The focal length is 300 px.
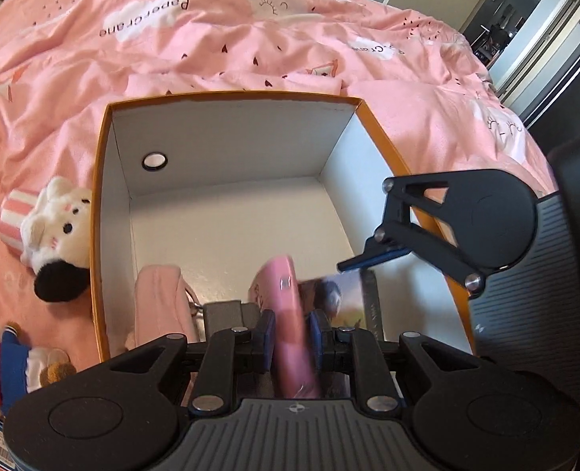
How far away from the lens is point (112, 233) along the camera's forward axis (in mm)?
163

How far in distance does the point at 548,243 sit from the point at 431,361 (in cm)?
6.2

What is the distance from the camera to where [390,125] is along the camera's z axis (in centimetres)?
32.3

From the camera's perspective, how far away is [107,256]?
142 millimetres

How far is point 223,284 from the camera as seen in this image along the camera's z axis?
0.801 ft

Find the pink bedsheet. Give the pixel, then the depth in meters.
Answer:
(215, 52), 0.381 meters

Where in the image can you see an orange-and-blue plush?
[12,358]

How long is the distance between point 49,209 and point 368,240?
218 millimetres

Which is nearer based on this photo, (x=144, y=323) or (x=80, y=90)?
(x=144, y=323)

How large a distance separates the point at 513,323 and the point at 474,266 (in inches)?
1.20

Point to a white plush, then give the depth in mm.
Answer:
(54, 231), 157 mm

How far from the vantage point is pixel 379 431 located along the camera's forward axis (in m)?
0.048

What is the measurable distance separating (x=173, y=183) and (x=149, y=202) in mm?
30

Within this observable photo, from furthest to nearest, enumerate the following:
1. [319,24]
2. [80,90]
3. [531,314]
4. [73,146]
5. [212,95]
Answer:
[319,24] > [80,90] > [73,146] > [212,95] > [531,314]

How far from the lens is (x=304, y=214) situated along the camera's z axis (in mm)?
302

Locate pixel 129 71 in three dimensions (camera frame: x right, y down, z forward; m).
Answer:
(-0.218, -0.224, 0.314)

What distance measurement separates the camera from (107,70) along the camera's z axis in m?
0.294

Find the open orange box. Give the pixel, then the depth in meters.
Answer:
[231,96], 0.201 meters

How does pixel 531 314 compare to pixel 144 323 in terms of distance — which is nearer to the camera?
pixel 531 314

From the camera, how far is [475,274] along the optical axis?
10.5 cm

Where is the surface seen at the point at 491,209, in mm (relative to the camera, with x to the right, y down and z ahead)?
(82, -11, 101)
